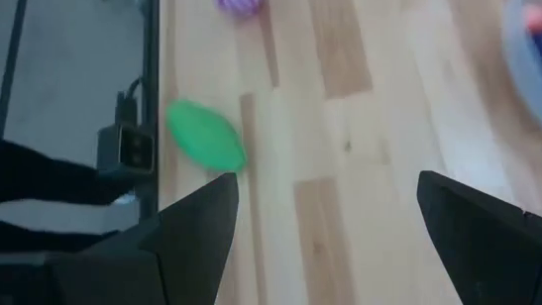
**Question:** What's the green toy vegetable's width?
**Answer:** about 49 millimetres

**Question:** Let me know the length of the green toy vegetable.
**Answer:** about 92 millimetres

